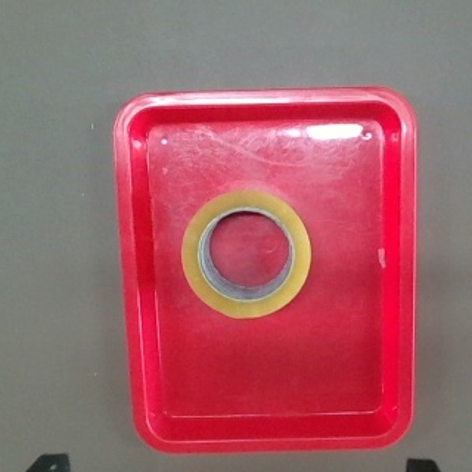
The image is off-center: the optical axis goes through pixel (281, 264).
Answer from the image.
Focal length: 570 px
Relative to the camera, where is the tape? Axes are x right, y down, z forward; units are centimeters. (-7.7, -0.5, 49.5)
